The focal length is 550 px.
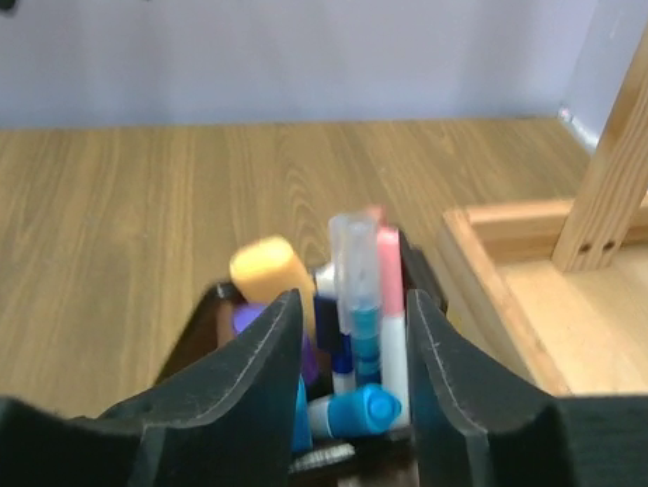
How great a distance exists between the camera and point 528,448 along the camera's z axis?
4.2cm

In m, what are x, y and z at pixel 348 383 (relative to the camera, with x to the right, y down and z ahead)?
(0.009, 0.048, 0.189)

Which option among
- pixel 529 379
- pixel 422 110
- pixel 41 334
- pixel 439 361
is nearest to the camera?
pixel 439 361

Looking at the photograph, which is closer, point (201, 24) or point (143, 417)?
point (143, 417)

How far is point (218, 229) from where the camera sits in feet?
1.467

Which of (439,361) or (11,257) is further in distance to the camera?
(11,257)

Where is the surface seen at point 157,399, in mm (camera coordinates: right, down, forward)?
(-23, 22, 81)

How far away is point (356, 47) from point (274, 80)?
9.6cm

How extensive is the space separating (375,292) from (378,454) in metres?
0.049

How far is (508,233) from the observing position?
0.399 metres

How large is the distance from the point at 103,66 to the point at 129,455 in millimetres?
592

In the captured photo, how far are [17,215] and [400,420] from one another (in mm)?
392

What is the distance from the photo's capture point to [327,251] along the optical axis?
16.98 inches

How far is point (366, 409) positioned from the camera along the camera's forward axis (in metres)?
0.153

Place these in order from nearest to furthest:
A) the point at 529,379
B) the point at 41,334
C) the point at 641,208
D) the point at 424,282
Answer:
the point at 424,282
the point at 529,379
the point at 41,334
the point at 641,208

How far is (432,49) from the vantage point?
1.969 ft

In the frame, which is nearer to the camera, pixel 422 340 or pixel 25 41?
pixel 422 340

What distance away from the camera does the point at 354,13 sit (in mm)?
561

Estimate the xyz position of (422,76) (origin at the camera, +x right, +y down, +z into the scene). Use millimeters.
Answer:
(114, -191, 619)

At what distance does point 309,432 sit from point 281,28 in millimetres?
484

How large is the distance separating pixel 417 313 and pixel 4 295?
1.164 ft

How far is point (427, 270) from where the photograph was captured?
21.9 cm

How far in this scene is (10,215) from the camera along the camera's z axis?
451mm
